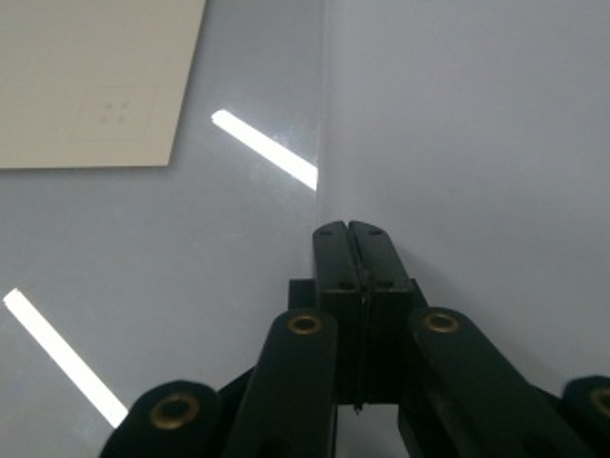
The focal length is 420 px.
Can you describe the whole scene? A dark gripper with brass-coloured rings at its joints reaches over a smooth grey surface. A flat cream-coloured panel lies in the upper left, and two bright streaks of reflected light cross the left side. The right side is a plain, pale grey area.
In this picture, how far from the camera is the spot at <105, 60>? Approximately 18.5 cm
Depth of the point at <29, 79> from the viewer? Approximately 18.4 cm
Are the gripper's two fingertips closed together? Yes, they're together.
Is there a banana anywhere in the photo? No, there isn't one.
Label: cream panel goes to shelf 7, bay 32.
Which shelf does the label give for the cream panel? The label gives shelf 7.
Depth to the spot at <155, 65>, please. Approximately 18.1 cm
